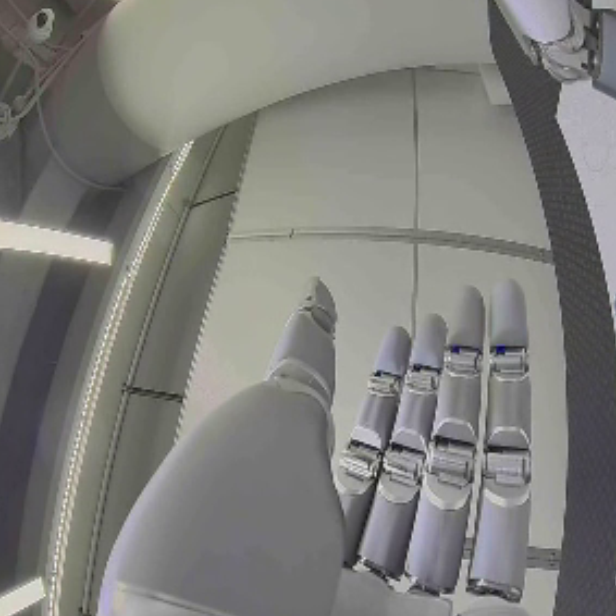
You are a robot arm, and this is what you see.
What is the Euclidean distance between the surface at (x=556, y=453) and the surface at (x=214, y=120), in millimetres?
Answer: About 1955 millimetres.
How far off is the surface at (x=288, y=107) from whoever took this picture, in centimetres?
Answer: About 154.7 centimetres.
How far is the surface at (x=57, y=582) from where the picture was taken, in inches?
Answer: About 38.3 inches.
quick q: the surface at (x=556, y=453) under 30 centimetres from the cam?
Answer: No.
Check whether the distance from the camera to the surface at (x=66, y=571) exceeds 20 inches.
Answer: Yes.
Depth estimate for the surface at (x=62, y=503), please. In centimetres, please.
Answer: About 110.3 centimetres.
